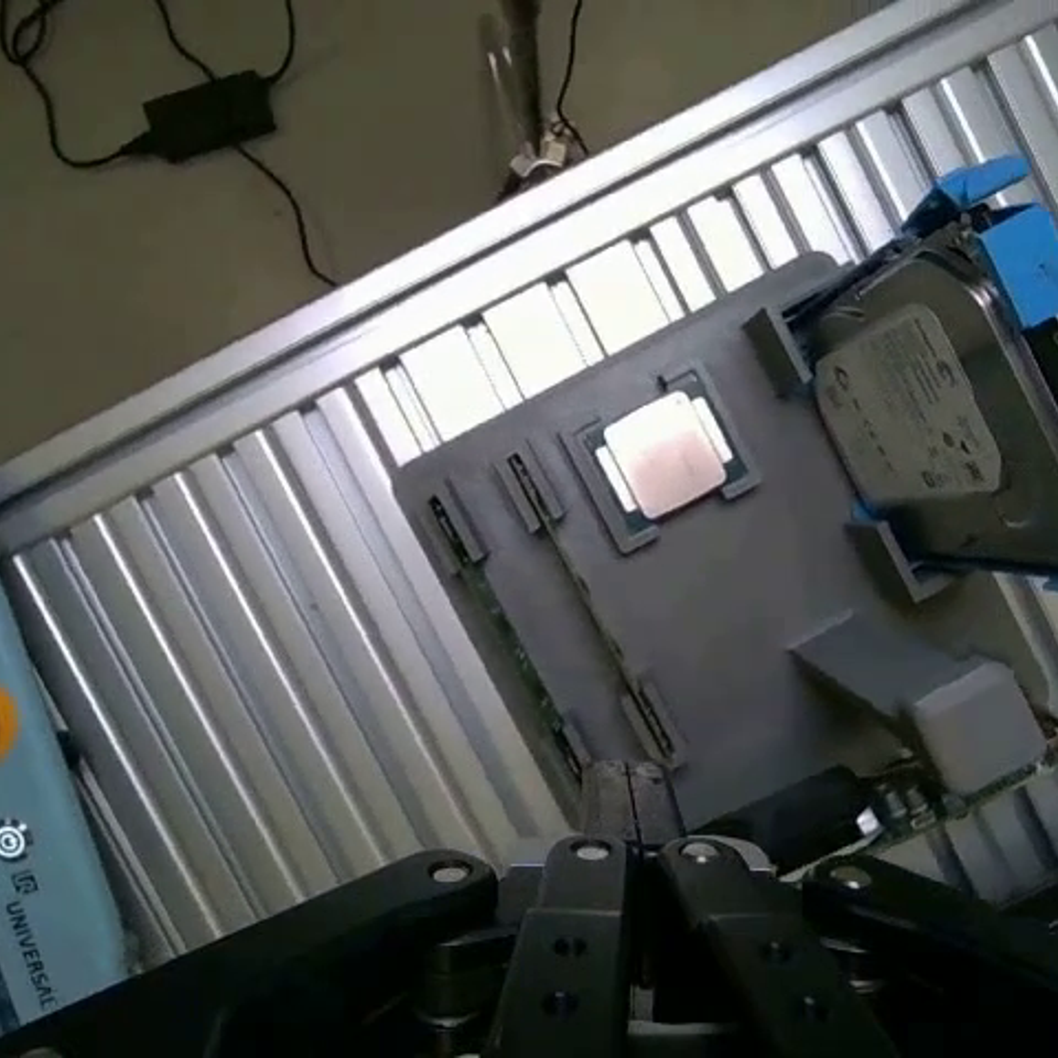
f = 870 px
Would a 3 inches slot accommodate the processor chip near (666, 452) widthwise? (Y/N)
Y
